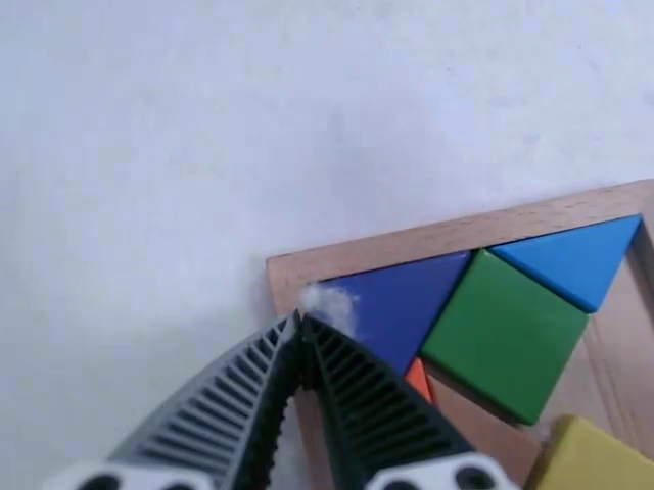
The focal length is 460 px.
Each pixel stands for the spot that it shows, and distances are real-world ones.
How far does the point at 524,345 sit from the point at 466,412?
0.02 meters

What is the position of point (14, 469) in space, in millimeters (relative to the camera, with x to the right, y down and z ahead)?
(-81, 58, 119)

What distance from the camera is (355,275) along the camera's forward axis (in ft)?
0.42

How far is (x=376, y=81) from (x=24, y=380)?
5.36 inches

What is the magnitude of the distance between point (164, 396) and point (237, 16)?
122 millimetres

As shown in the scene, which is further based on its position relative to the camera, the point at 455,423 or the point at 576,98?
the point at 576,98

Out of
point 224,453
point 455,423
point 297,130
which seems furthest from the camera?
point 297,130

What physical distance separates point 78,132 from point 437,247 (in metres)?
0.11

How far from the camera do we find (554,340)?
12.7 centimetres

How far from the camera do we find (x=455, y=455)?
0.08 m

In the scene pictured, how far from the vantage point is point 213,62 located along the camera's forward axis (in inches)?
5.93

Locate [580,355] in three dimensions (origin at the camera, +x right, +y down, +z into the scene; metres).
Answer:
(0.073, 0.032, 0.133)

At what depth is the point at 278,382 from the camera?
0.10m

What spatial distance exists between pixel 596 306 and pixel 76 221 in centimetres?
15.1

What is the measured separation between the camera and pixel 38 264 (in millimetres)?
132

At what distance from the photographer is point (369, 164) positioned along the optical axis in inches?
5.70

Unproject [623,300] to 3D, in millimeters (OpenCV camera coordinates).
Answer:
(88, 16, 137)

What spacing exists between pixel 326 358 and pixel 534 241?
7.0cm

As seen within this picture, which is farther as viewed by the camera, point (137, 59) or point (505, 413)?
point (137, 59)

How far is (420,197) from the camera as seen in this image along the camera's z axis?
5.63 inches

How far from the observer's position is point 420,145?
147mm

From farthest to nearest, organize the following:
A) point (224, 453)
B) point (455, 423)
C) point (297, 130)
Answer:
1. point (297, 130)
2. point (455, 423)
3. point (224, 453)

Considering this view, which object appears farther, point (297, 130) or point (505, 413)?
point (297, 130)
